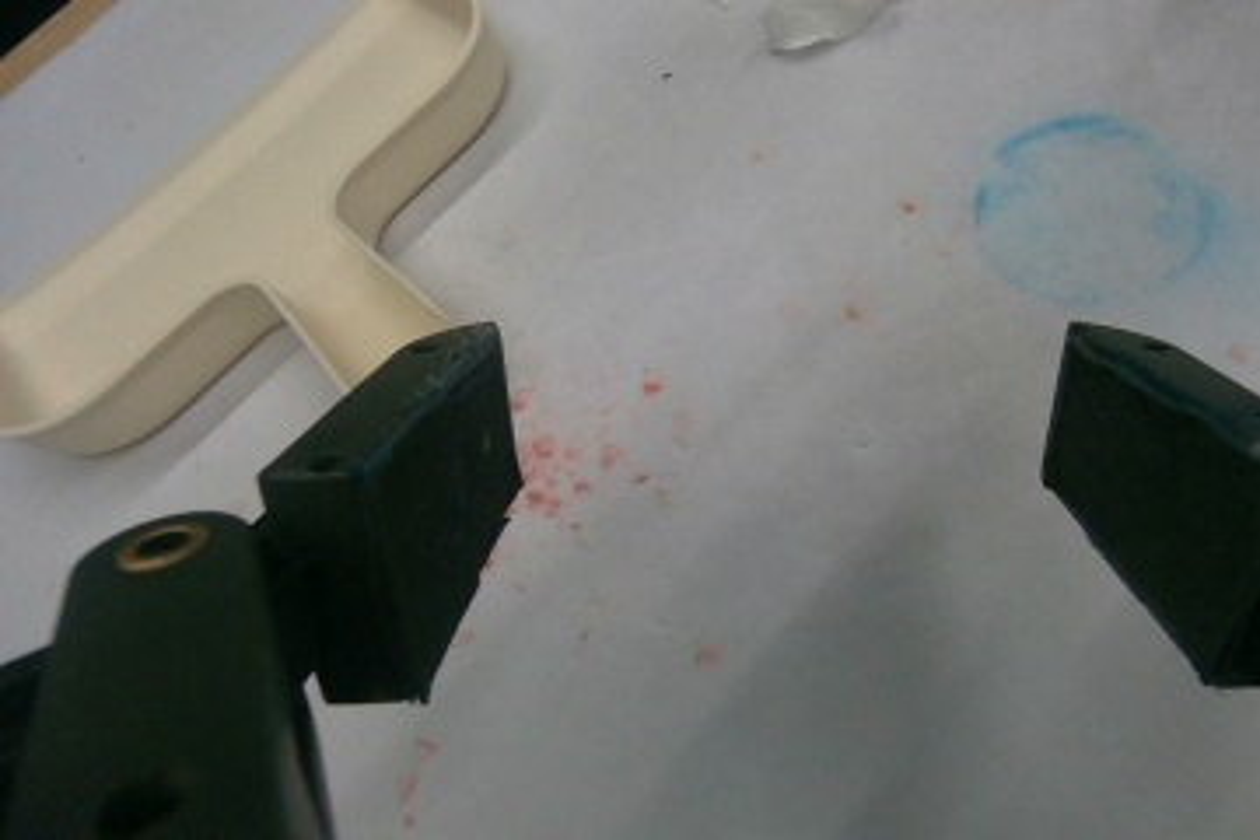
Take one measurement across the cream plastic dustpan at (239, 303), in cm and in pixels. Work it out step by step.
Physical size ≈ 14.9 cm
Opposite edges: (67, 450), (501, 80)
Size in pixels = √((501 - 67)² + (450 - 80)²) = 570 px
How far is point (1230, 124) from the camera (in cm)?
15.8
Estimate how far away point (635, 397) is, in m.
0.167
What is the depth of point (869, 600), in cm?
13.6
